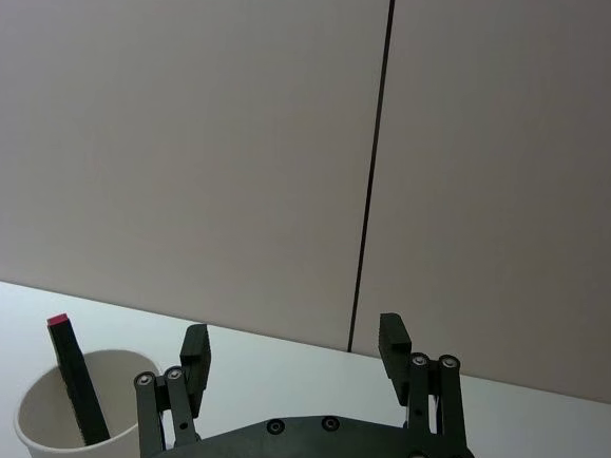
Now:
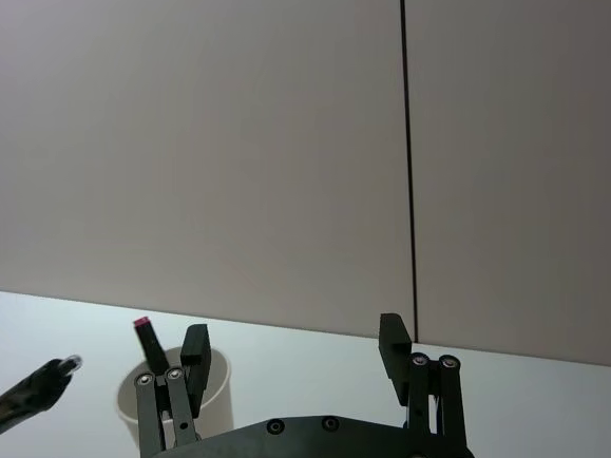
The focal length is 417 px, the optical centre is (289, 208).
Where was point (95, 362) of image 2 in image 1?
[3, 365]
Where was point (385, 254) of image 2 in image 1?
[331, 261]
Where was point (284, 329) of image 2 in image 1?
[219, 331]
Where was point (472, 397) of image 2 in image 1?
hidden
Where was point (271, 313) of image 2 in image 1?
[206, 313]
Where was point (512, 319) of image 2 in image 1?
[446, 330]
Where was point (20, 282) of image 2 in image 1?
out of view
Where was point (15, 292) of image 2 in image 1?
out of view
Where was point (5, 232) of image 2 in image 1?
out of view
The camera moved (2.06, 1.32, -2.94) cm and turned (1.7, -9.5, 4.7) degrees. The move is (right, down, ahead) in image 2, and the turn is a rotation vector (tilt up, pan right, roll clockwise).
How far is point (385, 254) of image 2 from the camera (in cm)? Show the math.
Match in image 1: (331, 261)
Lens distortion: small
Without the rotation = (331, 261) rotated by (-1.7, 9.5, -4.7) degrees = (408, 269)
Shift in x = 408 - 385 = 23 px
Pixels from centre = 408 - 289 = 119 px
Depth = (focal length × move right - pixels from centre × move ahead) / shift = (417 × 2.06 - 119 × (-2.94)) / 23 = (859.02 - (-349.86)) / 23 = 1208.88 / 23 = 52.6 cm
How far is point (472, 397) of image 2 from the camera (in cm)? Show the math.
Match in image 1: hidden, so can't triangulate
Depth ≈ 47.8 cm
